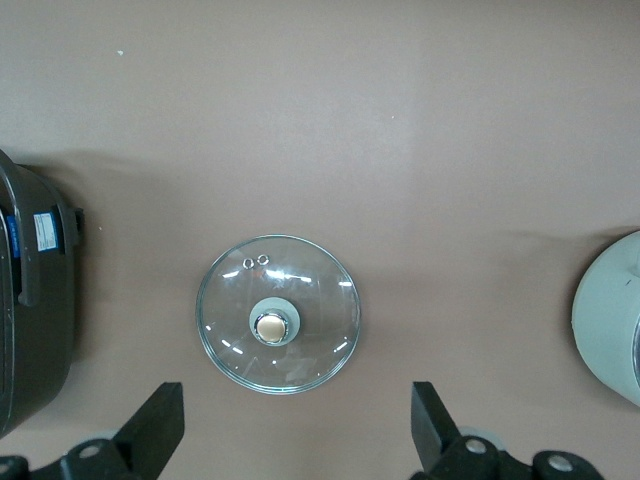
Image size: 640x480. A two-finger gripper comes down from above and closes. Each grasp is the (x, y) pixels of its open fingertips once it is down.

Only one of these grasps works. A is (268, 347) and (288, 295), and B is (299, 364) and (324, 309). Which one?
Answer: A

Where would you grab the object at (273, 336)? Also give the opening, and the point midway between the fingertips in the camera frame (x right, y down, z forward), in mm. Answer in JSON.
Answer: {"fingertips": [[261, 347], [286, 292]], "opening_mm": 87, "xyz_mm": [-67, 105, 534]}

